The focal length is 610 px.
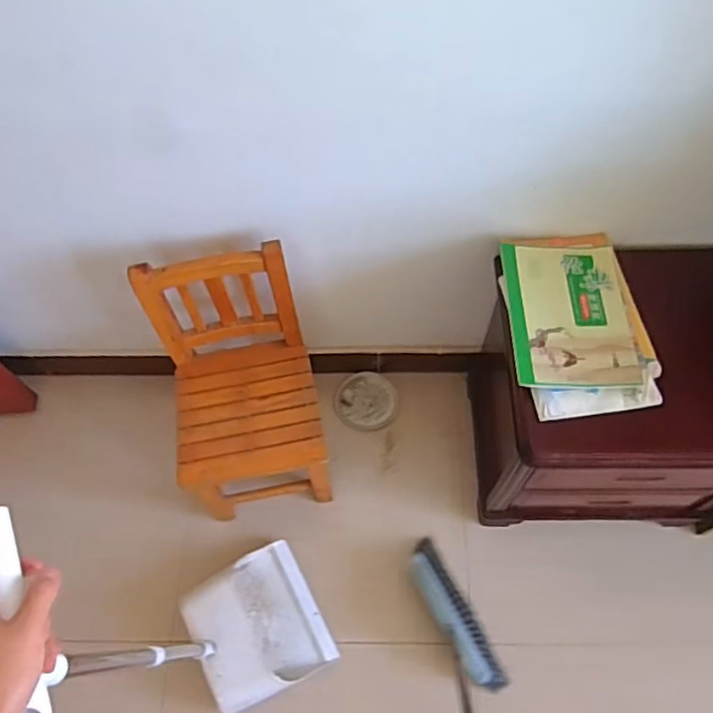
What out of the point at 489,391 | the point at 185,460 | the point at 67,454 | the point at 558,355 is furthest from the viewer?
the point at 67,454

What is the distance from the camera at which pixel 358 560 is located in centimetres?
133.2

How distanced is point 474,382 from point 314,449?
1.385 ft

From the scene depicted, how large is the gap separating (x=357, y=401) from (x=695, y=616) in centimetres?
86.6

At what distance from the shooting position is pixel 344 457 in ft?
4.584

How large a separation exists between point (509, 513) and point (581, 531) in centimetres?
42.0

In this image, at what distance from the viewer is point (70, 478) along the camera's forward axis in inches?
58.10

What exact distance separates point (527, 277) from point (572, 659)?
3.518ft

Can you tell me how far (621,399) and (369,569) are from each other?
0.676 m

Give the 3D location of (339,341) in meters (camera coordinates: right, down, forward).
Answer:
(-0.038, -0.034, 1.413)

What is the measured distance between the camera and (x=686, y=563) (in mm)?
1330

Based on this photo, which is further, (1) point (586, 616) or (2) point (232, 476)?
(1) point (586, 616)

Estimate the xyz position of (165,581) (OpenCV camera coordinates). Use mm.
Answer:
(-408, 481, 1312)

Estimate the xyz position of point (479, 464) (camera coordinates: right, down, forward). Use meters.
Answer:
(0.263, 0.232, 1.316)

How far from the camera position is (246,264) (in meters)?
1.031

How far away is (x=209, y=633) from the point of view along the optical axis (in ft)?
3.775

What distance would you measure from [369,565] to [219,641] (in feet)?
1.137

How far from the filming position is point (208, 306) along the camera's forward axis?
3.688 feet

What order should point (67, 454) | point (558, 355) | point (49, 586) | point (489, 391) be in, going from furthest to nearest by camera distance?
point (67, 454) → point (489, 391) → point (558, 355) → point (49, 586)

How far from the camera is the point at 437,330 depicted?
52.61 inches

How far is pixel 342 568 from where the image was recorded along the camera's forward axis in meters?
1.331

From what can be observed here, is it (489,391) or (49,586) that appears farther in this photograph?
(489,391)

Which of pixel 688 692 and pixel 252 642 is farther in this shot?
pixel 688 692
